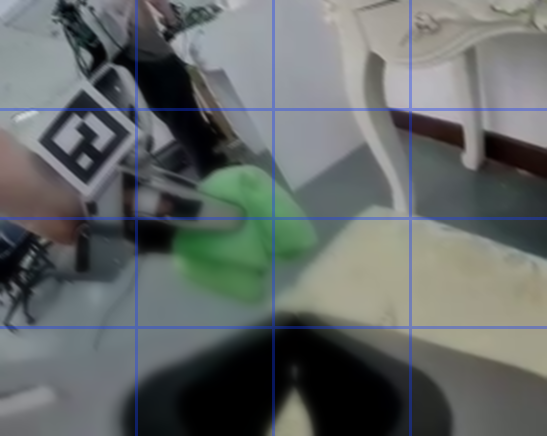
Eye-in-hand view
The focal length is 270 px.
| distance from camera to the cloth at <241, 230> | 0.277 m. |
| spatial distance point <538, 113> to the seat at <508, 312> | 0.738 m. |
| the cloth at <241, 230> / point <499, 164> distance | 0.915 m. |
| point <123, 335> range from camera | 1.036 m. |
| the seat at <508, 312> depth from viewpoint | 0.145 m. |
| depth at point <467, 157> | 0.744 m. |
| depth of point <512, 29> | 0.169 m. |
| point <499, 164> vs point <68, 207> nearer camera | Point <68, 207>. |
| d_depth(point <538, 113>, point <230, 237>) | 0.219 m. |
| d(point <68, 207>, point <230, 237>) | 0.149 m. |
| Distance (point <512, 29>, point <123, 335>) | 1.402 m. |
